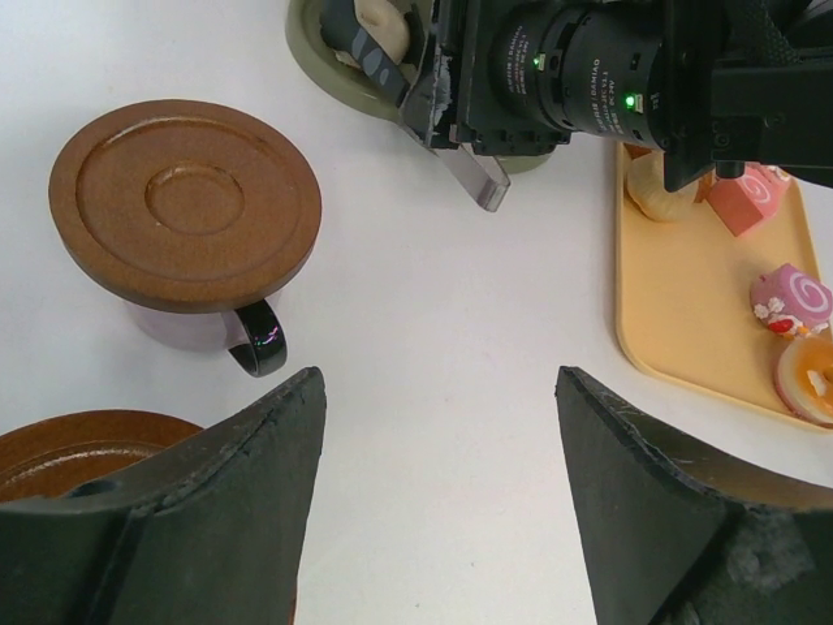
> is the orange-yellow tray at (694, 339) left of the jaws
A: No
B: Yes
A
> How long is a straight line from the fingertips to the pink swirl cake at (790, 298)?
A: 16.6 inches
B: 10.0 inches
A
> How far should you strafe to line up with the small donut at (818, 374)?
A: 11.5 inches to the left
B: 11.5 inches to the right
B
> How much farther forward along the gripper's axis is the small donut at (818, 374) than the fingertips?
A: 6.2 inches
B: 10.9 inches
A
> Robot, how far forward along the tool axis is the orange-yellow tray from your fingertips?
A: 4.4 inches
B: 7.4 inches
B
